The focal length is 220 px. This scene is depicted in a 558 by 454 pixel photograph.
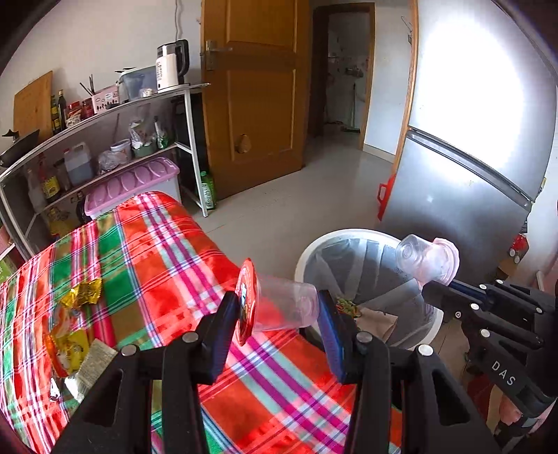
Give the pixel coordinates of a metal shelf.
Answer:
(104, 115)

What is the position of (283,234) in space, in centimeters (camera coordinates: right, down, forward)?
(3.6, -2.8, 108.8)

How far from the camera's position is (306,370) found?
15.7cm

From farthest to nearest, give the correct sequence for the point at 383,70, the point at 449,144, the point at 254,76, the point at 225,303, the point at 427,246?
the point at 383,70 > the point at 254,76 > the point at 449,144 > the point at 427,246 > the point at 225,303

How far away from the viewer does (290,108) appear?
125.7cm

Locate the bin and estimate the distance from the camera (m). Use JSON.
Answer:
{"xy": [303, 258], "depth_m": 0.317}

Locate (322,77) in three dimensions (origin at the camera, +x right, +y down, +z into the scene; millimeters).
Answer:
(612, -2150, 2201)

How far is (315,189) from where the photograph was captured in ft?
4.770

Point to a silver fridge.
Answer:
(470, 167)

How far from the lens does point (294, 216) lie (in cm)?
120.3

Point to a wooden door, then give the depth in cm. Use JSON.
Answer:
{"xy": [258, 87], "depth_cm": 102.1}

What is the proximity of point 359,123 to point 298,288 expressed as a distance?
3740 millimetres

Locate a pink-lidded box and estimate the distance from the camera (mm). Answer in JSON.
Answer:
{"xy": [136, 183], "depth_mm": 848}

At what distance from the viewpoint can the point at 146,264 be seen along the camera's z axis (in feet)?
0.784

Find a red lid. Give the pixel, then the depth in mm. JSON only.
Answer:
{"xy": [247, 302], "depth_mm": 96}

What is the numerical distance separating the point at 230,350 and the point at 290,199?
123.2 centimetres

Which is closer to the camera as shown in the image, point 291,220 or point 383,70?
point 291,220

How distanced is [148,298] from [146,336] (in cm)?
4.7

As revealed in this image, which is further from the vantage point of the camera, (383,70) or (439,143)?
(383,70)

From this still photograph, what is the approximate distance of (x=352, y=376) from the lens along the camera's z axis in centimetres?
6.1

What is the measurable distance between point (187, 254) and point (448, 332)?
99.3cm

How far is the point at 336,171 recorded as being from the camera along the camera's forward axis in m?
1.707

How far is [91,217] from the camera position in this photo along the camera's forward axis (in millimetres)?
703
